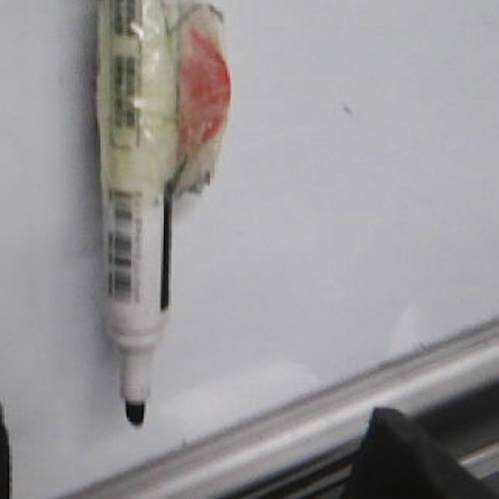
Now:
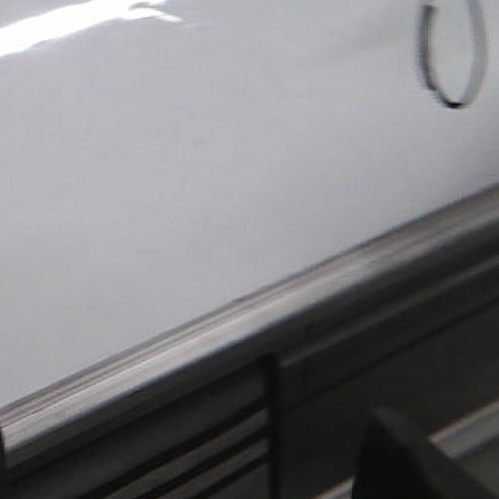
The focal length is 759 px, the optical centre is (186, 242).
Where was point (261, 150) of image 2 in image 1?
[462, 135]
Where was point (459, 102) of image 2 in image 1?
out of view
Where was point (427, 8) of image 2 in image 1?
out of view
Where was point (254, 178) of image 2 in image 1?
[440, 181]
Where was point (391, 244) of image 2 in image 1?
out of view
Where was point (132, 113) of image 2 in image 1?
[254, 61]
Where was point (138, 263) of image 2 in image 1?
[233, 311]
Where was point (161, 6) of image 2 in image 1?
out of view
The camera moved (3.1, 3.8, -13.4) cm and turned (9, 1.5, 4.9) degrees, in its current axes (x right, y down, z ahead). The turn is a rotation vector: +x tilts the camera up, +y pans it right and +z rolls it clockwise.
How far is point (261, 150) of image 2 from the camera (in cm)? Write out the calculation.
Match in image 1: (462, 135)
Lens distortion: small
Corrected for the turn = (462, 135) rotated by (-9, -1.5, -4.9) degrees = (432, 233)
Parallax in x = 432 − 261 = 171 px
Pixels from centre = 432 − 186 = 246 px
Depth = (focal length × move right − pixels from centre × move ahead) ÷ parallax = (759 × 3.1 − 246 × (-13.4)) ÷ 171 = (2352.9 − (-3296.4)) ÷ 171 = 5649.3 ÷ 171 = 33.0 cm
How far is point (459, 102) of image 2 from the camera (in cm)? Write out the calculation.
Match in image 1: out of view, so can't triangulate
Depth ≈ 36.1 cm
